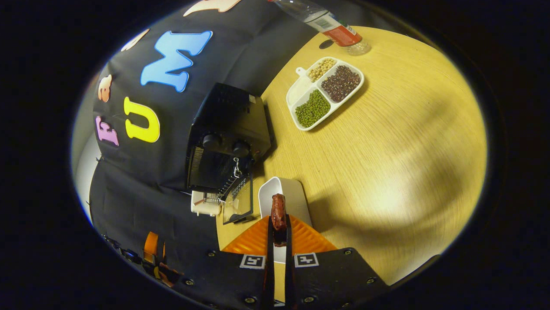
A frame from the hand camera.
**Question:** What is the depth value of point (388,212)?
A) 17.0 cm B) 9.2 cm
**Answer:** B

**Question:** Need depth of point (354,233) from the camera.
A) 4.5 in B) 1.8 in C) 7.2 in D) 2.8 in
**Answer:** A

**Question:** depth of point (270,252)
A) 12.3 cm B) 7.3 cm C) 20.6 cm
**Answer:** B

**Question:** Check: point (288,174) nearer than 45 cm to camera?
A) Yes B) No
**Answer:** A

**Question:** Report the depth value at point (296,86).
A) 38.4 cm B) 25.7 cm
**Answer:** B

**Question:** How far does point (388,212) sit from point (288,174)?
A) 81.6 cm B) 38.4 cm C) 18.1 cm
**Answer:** C

